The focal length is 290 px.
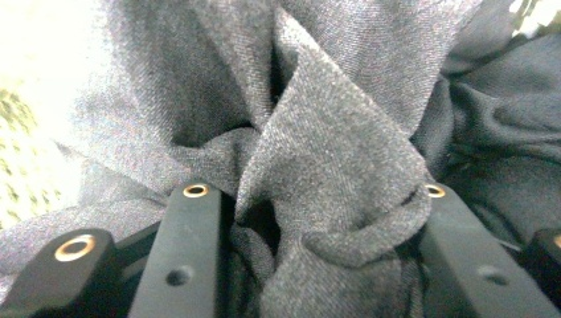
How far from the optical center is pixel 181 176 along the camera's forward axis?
0.090 m

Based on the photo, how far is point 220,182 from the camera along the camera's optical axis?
8.4 cm

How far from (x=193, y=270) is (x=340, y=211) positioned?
3.6 cm

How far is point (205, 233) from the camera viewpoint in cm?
6.4

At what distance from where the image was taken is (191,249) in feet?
0.196

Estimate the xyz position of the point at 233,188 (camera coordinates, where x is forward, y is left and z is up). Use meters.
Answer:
(0.084, 0.014, -0.009)

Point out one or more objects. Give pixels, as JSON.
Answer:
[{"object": "dark grey clothing", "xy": [318, 133]}]

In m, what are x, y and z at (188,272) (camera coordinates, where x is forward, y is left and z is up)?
(0.055, 0.018, -0.022)

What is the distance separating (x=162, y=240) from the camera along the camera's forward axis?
0.204ft

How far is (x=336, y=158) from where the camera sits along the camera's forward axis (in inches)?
2.73

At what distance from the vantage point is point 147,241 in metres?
0.073

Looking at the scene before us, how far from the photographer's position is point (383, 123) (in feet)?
0.216
